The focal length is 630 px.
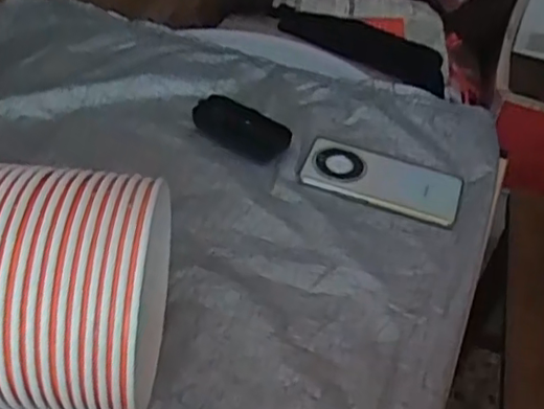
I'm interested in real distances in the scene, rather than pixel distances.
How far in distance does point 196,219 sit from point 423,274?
8.49 inches

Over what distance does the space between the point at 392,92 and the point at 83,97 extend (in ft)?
1.183

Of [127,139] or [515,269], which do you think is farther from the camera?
[515,269]

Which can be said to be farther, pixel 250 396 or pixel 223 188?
pixel 223 188

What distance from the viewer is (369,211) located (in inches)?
24.77

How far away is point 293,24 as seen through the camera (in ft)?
3.565

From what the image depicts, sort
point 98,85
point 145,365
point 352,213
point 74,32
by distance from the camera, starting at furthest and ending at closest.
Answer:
point 74,32, point 98,85, point 352,213, point 145,365

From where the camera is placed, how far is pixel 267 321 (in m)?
0.524

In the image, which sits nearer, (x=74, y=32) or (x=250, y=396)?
(x=250, y=396)

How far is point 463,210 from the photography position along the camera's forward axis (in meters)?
0.642

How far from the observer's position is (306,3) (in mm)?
1136

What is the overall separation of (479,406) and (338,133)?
2.704ft

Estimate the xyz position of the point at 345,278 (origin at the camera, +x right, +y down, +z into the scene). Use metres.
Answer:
(0.065, 0.066, 0.562)

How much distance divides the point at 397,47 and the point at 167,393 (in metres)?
0.820

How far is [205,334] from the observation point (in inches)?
20.20

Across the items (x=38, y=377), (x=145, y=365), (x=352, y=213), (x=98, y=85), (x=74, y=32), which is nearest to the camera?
(x=38, y=377)

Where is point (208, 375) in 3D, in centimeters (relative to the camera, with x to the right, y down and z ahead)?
(-4.9, 13.2, 48.5)

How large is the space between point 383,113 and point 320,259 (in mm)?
237

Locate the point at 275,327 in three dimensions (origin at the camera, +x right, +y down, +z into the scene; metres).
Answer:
(0.003, 0.102, 0.521)

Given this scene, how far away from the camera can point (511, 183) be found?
114.8 centimetres

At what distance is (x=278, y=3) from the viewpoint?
1101 mm

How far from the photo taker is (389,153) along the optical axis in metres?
0.693

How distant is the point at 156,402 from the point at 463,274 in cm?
29.7
